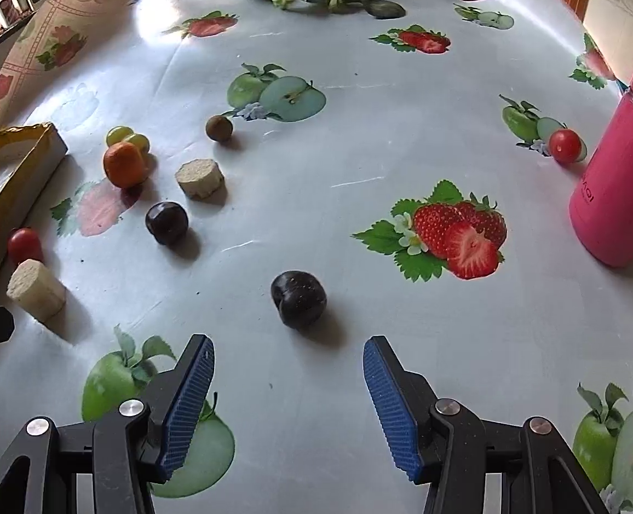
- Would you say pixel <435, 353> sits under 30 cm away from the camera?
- Yes.
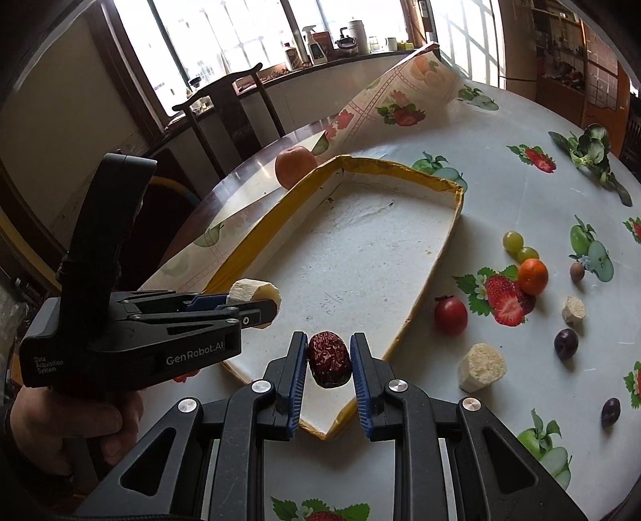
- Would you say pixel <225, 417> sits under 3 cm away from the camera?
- No.
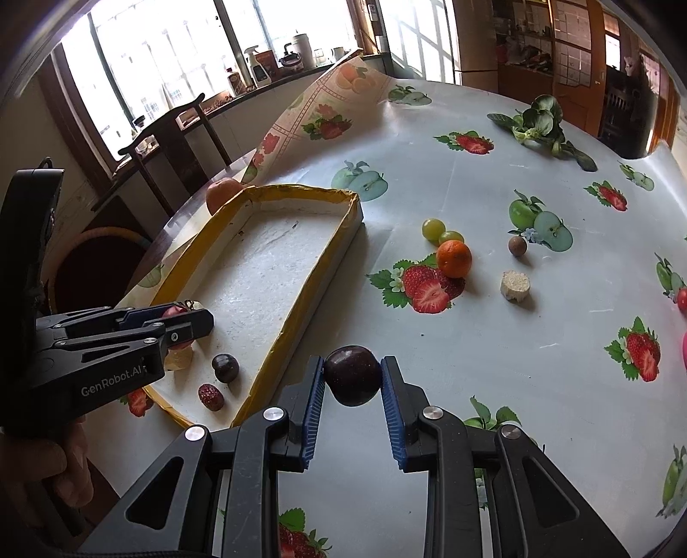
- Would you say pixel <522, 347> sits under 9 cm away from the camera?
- No.
